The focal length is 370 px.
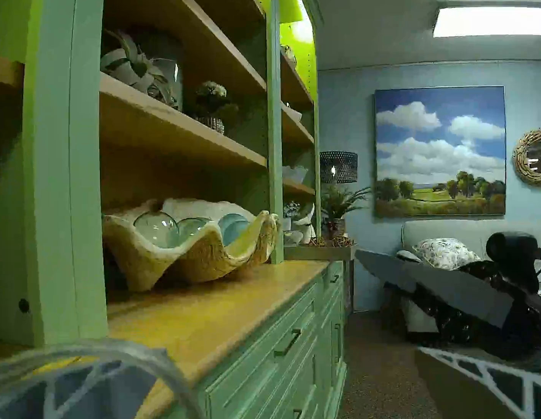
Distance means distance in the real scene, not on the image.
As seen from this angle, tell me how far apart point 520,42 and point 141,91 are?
11.677 ft

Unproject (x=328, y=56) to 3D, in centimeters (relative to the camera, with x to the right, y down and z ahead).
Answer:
(53.6, -144.9, 350.7)

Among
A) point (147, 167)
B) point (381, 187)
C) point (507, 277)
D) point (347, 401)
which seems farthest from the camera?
point (381, 187)

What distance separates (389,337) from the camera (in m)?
2.654

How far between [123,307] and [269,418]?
1.146ft

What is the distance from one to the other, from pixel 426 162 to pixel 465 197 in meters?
0.495

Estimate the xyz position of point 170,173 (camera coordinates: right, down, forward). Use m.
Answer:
(-0.312, -0.118, 1.174)

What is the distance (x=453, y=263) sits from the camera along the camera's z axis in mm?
2631

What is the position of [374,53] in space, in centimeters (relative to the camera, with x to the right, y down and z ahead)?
(95.0, -145.5, 341.6)

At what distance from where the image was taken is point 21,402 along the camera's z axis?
6.9cm

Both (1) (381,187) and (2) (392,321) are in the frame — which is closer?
(2) (392,321)

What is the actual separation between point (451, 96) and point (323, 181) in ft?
4.756

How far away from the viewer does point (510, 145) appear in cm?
327.1

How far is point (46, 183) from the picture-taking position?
15.25 inches

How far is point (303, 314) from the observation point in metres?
0.985

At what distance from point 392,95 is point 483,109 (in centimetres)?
85.4

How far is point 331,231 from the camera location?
266.4 cm

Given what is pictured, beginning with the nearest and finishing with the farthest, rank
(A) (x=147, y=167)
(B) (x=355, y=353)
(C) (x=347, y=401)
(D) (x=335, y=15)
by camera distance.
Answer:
(A) (x=147, y=167) → (C) (x=347, y=401) → (B) (x=355, y=353) → (D) (x=335, y=15)

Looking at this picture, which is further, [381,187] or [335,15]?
[381,187]

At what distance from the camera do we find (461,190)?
3353 millimetres

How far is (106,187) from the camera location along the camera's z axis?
893 millimetres

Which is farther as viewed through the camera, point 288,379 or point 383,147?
point 383,147

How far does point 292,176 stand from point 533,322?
163.0 cm
